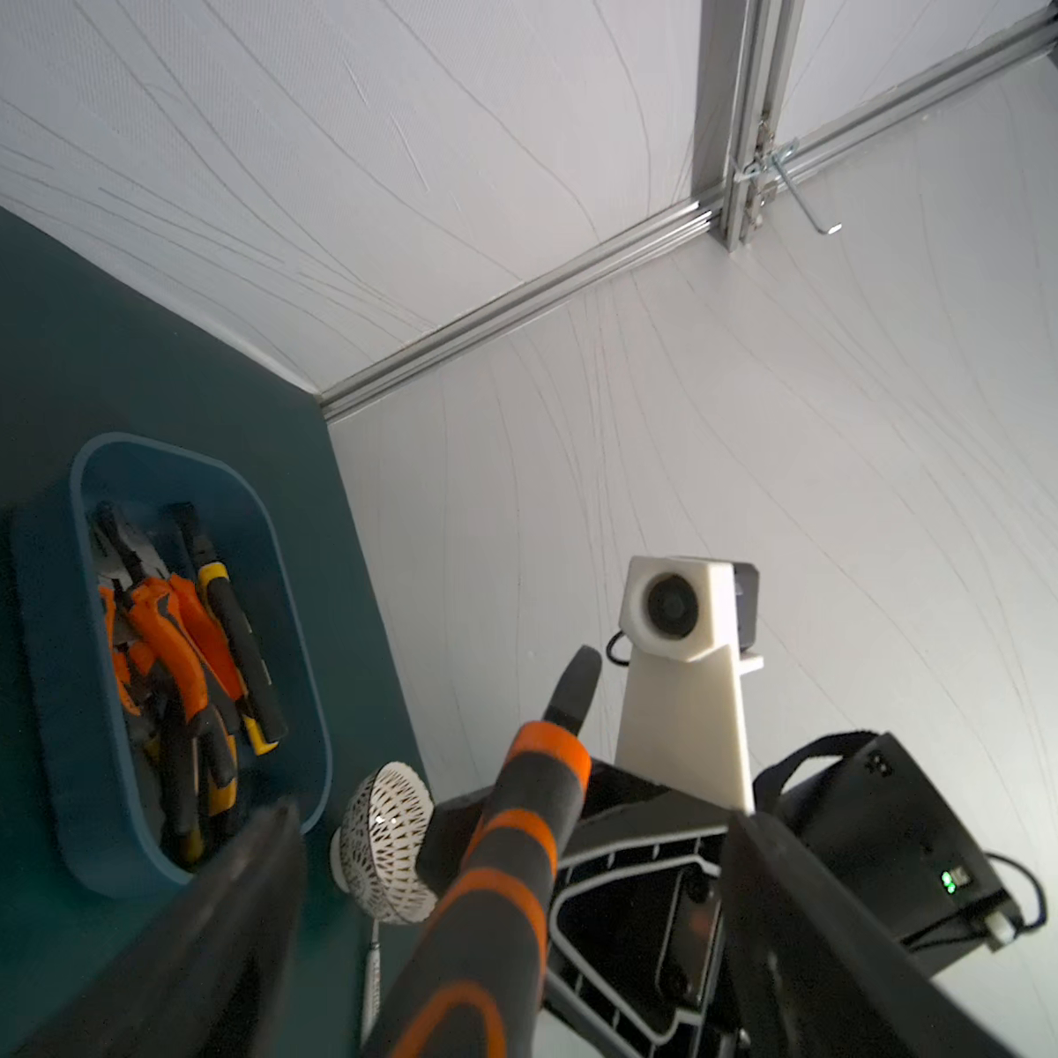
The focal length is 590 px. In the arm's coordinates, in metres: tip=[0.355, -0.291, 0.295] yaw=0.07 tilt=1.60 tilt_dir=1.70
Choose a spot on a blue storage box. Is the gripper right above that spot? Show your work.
Blue storage box: pixel (81, 716)
Going straight down, the gripper lands: left of the picture
Offset right in the picture ≈ 0.006 m
Offset up in the picture ≈ 0.162 m
Picture right, in the arm's axes = (cos(yaw), sin(yaw)) = (cos(0.07), sin(0.07)) = (0.998, 0.070)
Picture up, in the arm's axes = (-sin(yaw), cos(yaw)) = (-0.070, 0.998)
Move = offset right × picture right + offset up × picture up = 0.006 × (0.998, 0.070) + 0.162 × (-0.070, 0.998) = (-0.005, 0.162) m
New position = tip + move = (0.355, -0.291) + (-0.005, 0.162) = (0.350, -0.129) m
Distance to move = √((-0.005)² + 0.162²) = 0.162 m
Lined up (within 0.02 m)? 0.162 ≥ 0.02, so no
